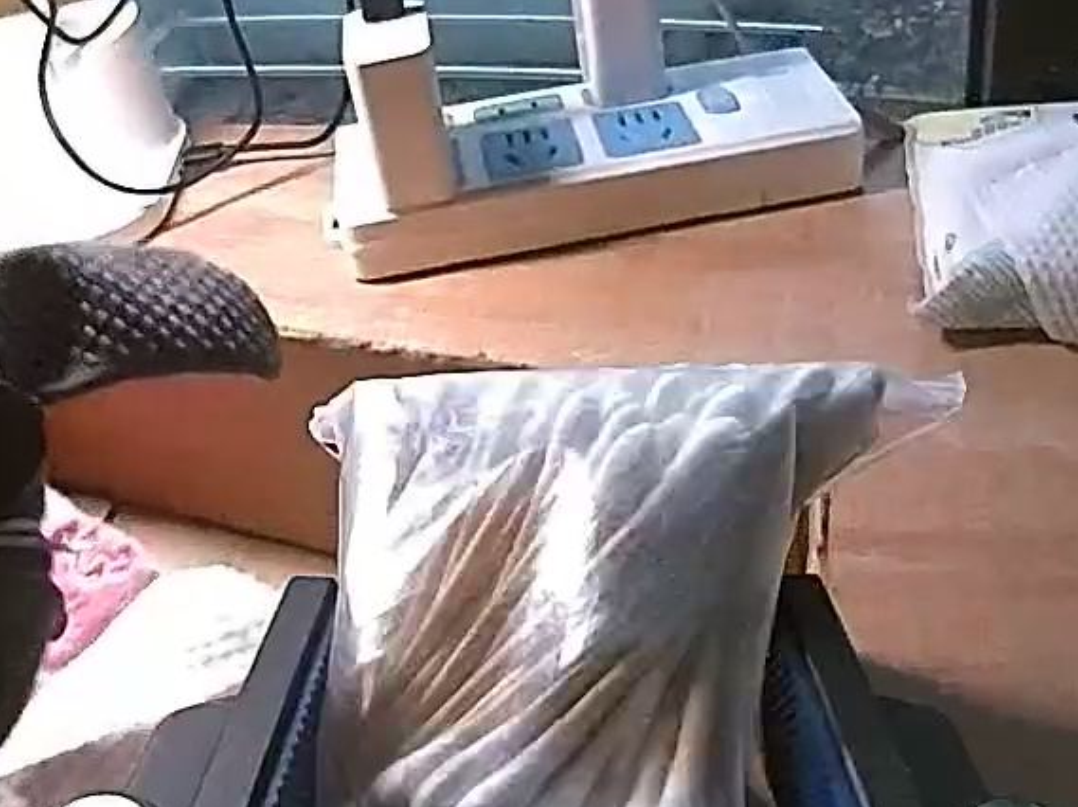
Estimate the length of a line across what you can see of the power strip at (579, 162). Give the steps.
Real span ≈ 19.1 cm
Opposite edges: (332, 209), (856, 111)
Apparent span = √((856 − 332)² + (209 − 111)²) = 533 px
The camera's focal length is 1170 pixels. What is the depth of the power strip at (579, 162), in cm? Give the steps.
Distance = focal length × real span / apparent span = 1170 × 19.1 / 533 = 41.9 cm
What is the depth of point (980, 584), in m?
0.271
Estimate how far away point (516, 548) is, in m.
0.112
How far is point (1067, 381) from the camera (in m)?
0.323
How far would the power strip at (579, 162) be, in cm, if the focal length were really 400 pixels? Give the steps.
Distance = focal length × real span / apparent span = 400 × 19.1 / 533 = 14.3 cm
